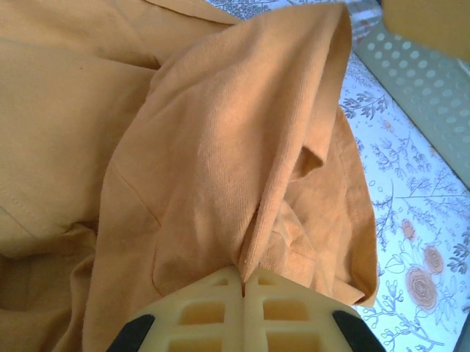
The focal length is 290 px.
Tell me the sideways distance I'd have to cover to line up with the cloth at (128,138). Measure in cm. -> Left: 5.2 cm.
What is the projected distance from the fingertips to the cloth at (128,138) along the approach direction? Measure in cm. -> 5.4 cm.
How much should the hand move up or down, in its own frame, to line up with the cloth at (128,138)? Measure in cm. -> Up: 3.1 cm.
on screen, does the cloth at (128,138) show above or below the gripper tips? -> Above.
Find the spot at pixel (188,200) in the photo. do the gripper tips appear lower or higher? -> Lower.
